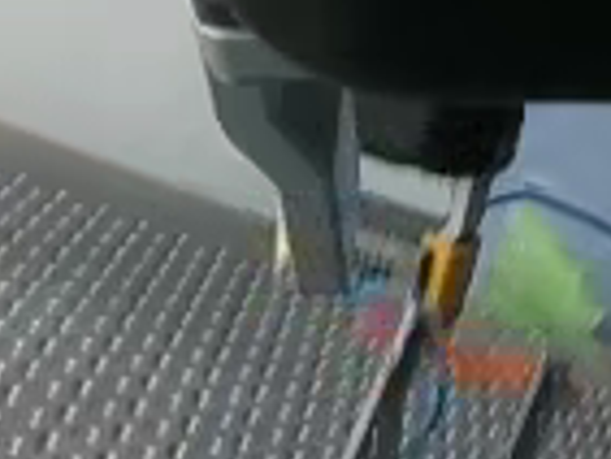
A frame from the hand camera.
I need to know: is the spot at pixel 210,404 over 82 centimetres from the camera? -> no
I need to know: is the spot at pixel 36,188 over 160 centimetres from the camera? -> no
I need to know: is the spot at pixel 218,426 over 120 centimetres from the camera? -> no
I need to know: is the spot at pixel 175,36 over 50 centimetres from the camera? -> yes
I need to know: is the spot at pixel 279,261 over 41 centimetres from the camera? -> yes
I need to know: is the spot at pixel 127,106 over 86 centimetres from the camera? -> yes
